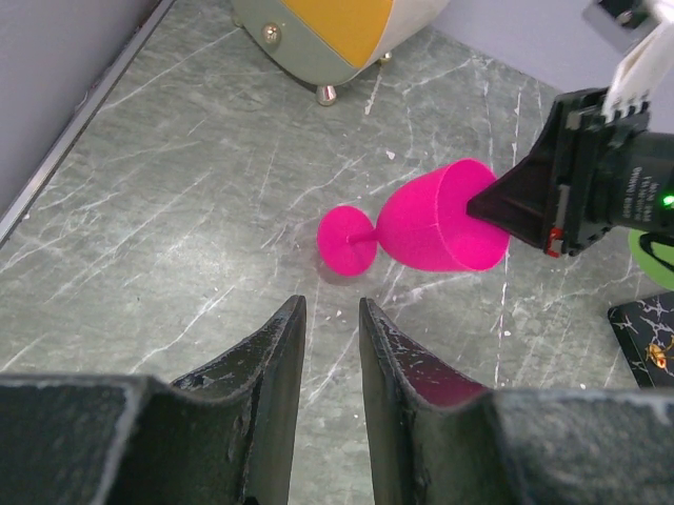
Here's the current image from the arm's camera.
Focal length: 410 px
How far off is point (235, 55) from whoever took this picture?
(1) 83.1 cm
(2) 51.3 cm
(2) 51.3 cm
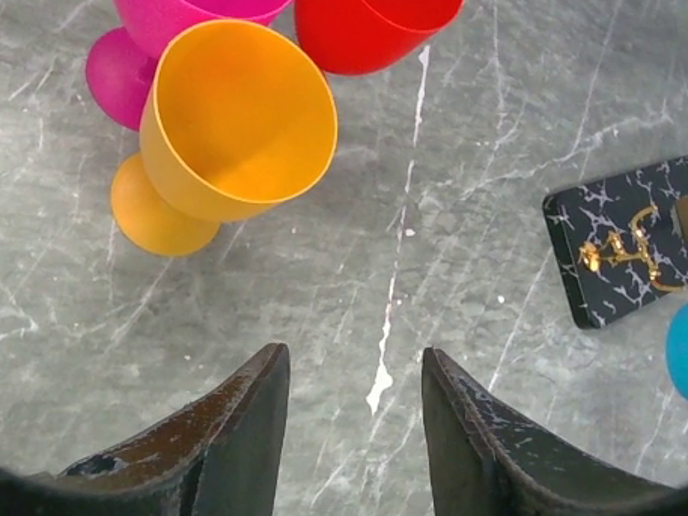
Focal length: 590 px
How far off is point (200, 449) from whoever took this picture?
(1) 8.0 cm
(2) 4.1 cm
(1) 8.0 cm
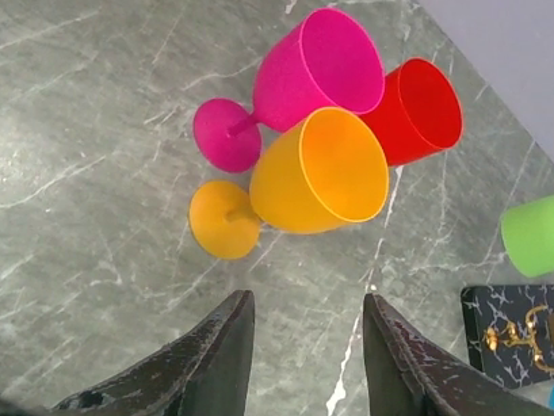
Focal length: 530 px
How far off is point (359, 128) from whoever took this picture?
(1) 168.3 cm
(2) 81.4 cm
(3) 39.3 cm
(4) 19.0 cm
(3) 39.3 cm
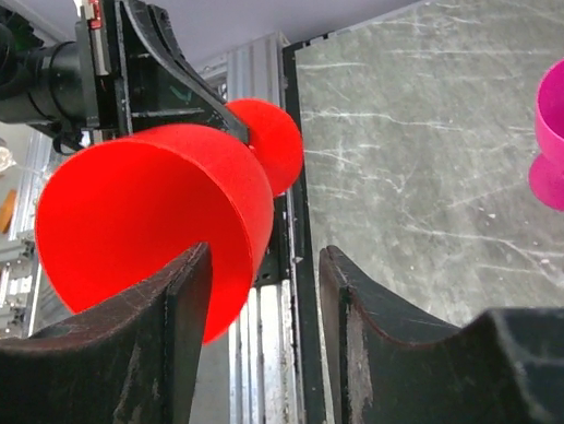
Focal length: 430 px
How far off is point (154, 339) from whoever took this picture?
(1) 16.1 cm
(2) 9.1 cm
(2) 9.1 cm
